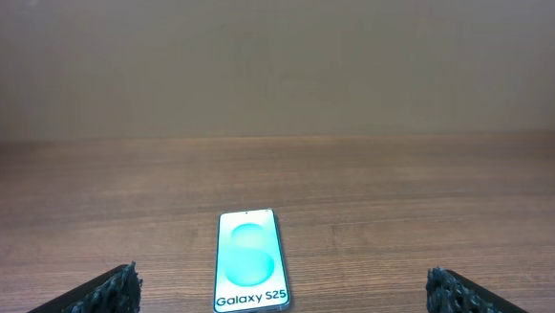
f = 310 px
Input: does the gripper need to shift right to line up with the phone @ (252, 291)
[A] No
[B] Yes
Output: [A] No
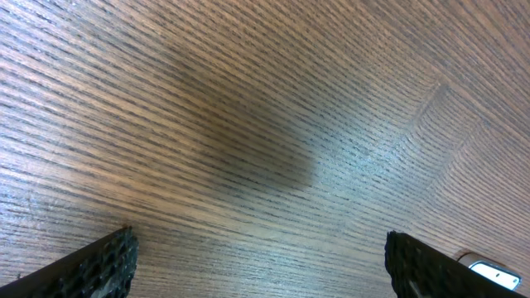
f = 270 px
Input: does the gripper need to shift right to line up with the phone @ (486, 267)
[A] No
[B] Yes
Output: [B] Yes
